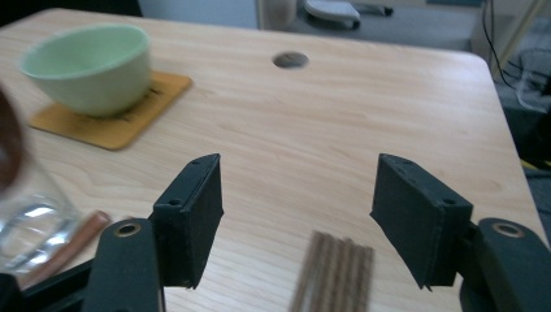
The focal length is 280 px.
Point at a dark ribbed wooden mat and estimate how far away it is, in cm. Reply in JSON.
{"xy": [337, 273], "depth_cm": 18.1}
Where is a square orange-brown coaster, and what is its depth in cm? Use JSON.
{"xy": [129, 128], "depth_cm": 29.6}
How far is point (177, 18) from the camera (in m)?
1.698
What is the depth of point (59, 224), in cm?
21.1
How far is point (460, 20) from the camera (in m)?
1.873
